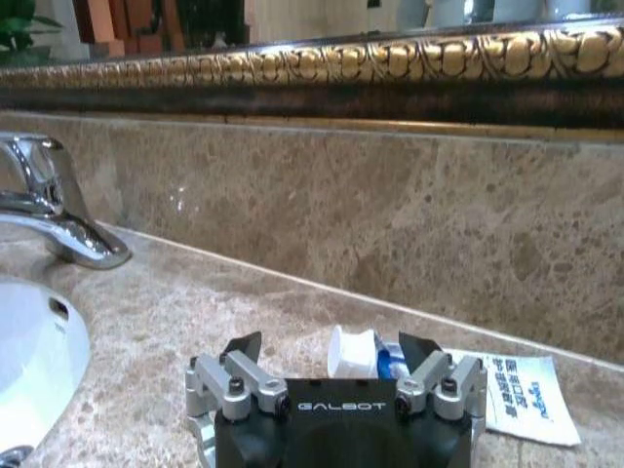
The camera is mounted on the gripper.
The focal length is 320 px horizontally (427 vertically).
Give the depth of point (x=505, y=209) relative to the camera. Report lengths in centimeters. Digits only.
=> 23.8
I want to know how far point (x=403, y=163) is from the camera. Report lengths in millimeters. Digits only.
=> 268
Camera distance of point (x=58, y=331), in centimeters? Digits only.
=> 38.5
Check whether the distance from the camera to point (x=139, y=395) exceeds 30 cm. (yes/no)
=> No
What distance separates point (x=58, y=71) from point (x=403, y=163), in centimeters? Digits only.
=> 51.2
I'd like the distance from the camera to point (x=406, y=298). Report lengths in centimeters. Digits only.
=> 29.3
